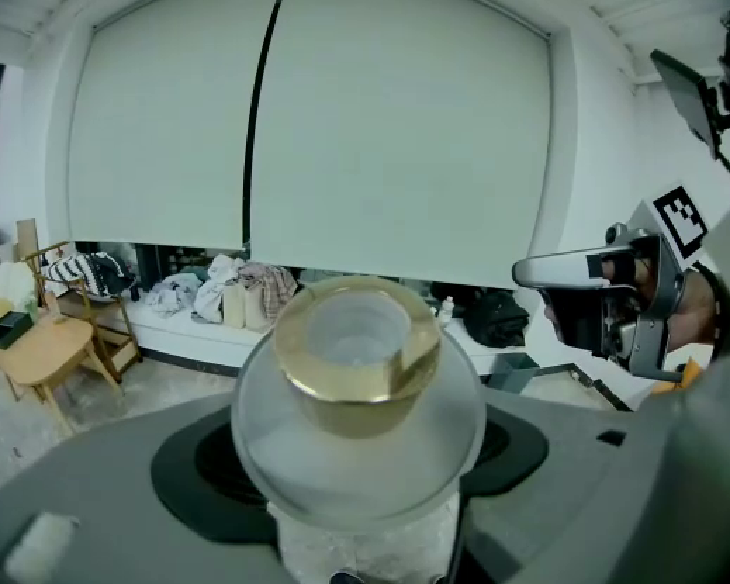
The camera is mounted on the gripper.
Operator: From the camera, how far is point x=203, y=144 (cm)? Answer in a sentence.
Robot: Looking through the camera, point x=203, y=144 is about 81.7cm away.
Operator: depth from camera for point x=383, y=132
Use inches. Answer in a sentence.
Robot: The z-distance from the camera to point x=383, y=132 is 35.7in.
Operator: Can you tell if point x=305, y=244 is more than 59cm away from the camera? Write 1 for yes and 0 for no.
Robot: 1
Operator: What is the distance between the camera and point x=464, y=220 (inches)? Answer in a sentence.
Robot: Relative to the camera, point x=464, y=220 sits at a depth of 43.9in.
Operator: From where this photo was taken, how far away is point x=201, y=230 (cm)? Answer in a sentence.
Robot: Point x=201, y=230 has a depth from the camera of 99.9cm.
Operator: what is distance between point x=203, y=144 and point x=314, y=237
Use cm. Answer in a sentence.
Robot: As the crow flies, point x=203, y=144 to point x=314, y=237 is 81.6cm.
